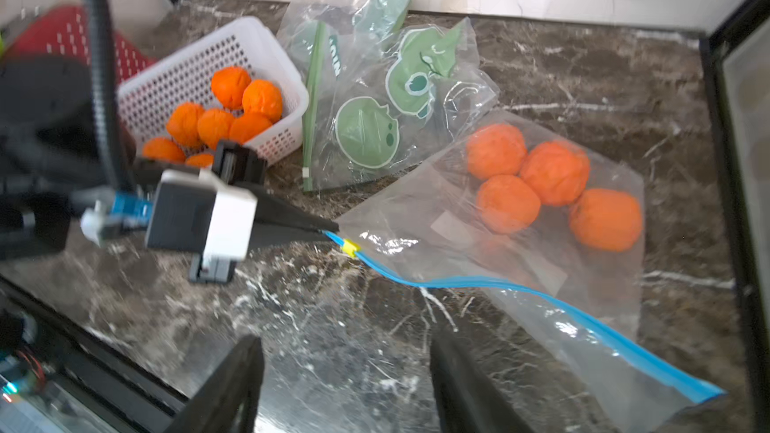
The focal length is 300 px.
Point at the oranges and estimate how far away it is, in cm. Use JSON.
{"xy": [555, 173], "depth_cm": 35.2}
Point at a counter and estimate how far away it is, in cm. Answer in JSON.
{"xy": [335, 320], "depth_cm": 38.3}
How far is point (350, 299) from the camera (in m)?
0.391
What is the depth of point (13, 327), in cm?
43.1
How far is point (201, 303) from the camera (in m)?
0.426
